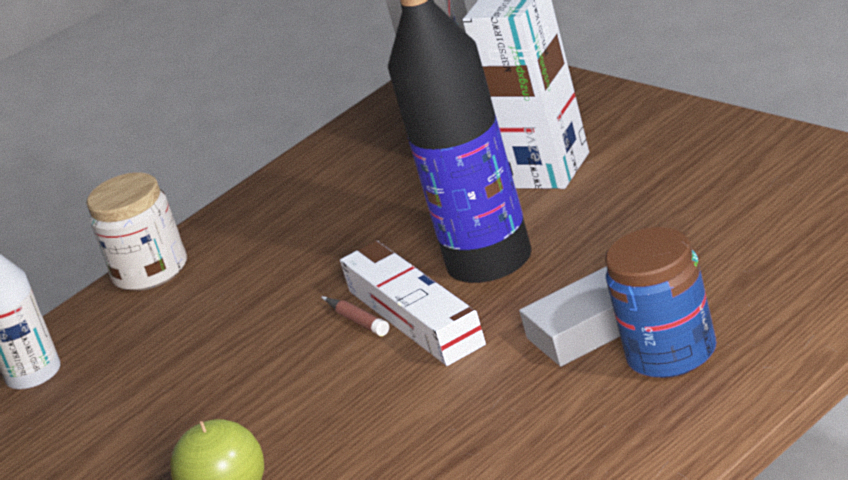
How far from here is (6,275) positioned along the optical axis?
2.36 m

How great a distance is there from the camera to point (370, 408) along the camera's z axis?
7.313 feet

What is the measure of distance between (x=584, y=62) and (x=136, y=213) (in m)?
1.70

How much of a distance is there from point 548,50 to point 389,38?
1905 mm

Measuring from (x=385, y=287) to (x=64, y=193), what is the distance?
1.90 meters

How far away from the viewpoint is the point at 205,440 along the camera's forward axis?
2.12 meters

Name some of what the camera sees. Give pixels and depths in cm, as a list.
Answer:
- box (413, 302): 229.1 cm
- jar (659, 302): 210.3 cm

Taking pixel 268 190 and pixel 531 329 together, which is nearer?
pixel 531 329

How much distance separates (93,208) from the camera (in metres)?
2.48

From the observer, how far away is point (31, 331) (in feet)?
7.84

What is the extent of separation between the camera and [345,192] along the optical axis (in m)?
2.59

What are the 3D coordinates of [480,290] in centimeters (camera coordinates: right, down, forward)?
(5.5, 5.0, 235.5)

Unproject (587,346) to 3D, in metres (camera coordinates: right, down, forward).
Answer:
(0.151, 0.098, 2.213)

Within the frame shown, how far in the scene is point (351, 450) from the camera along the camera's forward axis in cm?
217.9

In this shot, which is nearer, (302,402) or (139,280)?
(302,402)

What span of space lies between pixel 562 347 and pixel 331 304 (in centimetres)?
28.8

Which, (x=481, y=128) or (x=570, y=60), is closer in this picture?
(x=481, y=128)

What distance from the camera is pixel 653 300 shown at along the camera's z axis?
2102 millimetres
